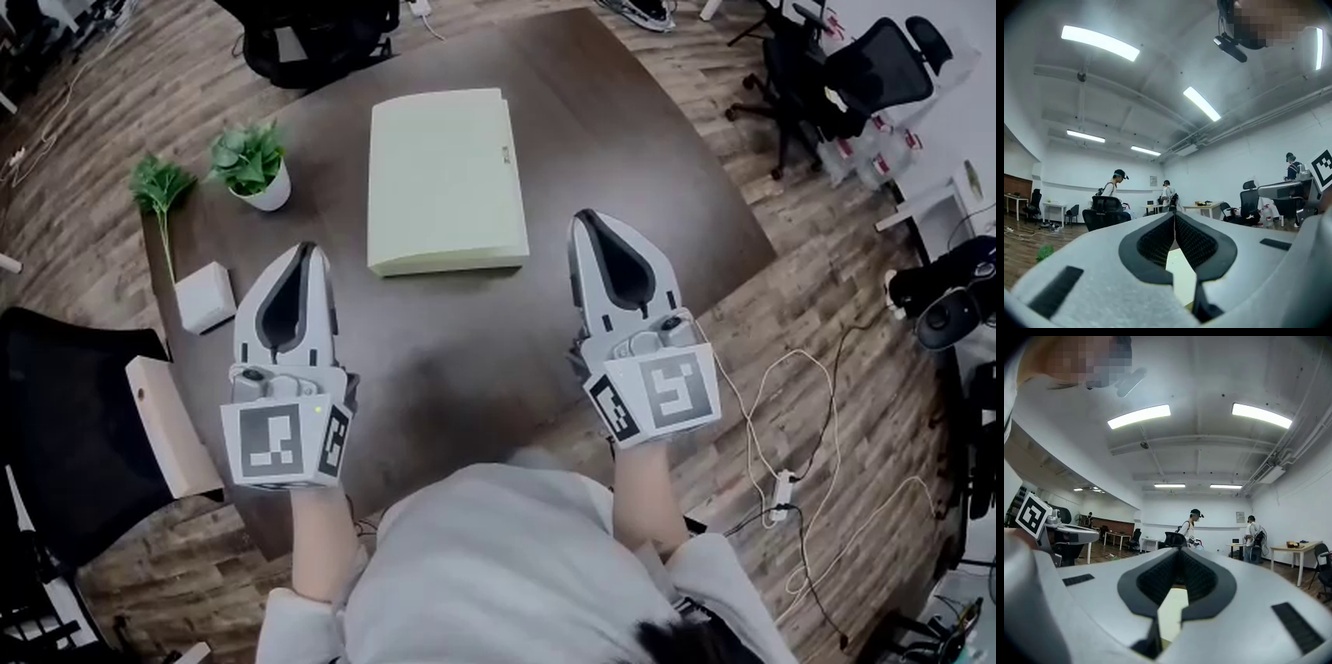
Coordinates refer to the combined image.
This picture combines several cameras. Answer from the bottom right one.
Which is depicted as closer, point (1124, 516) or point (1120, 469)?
point (1120, 469)

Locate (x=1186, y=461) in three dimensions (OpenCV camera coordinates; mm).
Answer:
(638, -1352, 3172)

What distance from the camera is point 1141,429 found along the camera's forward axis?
6.050ft

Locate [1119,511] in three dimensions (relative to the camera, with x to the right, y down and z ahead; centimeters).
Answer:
(-289.3, 68.9, 545.3)

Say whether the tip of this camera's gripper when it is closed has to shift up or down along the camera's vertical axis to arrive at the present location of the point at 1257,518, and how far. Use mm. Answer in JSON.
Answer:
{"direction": "down", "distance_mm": 754}

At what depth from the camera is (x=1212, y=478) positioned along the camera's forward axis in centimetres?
343.8

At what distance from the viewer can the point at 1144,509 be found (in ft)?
17.050

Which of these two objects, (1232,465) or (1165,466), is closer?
(1232,465)

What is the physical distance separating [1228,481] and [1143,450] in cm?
323.6

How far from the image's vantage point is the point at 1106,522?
5485 mm

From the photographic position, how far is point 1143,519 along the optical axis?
5.036 metres

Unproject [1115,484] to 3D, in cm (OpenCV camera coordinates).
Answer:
(-193.7, -56.7, 334.5)

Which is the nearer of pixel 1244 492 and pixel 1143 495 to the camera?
pixel 1244 492

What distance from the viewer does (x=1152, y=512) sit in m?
5.006

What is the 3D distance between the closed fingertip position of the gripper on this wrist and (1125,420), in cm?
209.4

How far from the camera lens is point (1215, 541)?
3.806m

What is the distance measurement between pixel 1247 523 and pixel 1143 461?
523.1 cm

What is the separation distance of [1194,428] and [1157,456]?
1.529 meters

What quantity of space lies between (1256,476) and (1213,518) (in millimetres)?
2499

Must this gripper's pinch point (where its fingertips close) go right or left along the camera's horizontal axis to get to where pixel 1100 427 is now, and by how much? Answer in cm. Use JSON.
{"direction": "left", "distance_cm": 201.7}

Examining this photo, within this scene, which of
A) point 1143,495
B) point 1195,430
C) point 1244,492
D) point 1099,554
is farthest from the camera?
point 1143,495

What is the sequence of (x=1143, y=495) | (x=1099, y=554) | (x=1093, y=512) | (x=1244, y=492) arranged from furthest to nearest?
1. (x=1093, y=512)
2. (x=1143, y=495)
3. (x=1244, y=492)
4. (x=1099, y=554)

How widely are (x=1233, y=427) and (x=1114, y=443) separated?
3.505 metres

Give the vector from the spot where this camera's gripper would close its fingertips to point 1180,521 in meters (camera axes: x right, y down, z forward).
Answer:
(0.577, 0.969, 4.379)

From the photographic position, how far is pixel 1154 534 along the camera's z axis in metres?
4.668

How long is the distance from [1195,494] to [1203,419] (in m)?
3.360

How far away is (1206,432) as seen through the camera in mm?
2101
